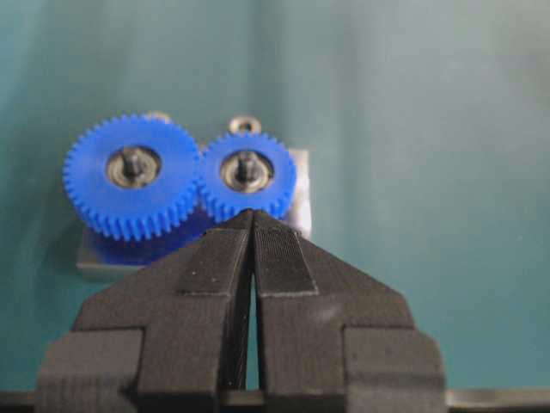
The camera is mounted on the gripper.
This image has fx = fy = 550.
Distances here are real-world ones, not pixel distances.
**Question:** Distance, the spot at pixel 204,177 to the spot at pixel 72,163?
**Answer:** 3.2 in.

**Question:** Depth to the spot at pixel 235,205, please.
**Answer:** 12.7 in.

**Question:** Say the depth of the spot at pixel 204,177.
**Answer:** 13.1 in.

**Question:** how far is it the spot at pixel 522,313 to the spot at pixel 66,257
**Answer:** 12.1 in.

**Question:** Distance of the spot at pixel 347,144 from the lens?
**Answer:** 17.0 in.

